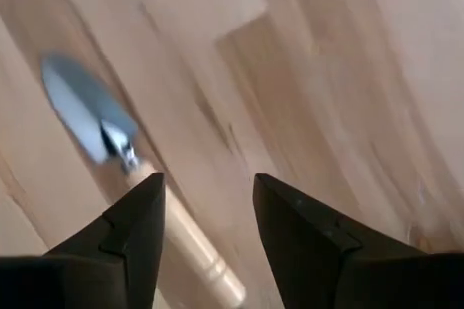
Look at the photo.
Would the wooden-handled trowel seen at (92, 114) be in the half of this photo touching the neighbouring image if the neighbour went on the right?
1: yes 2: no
2
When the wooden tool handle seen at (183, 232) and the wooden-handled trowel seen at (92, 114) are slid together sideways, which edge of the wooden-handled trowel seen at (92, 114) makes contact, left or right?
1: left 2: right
2
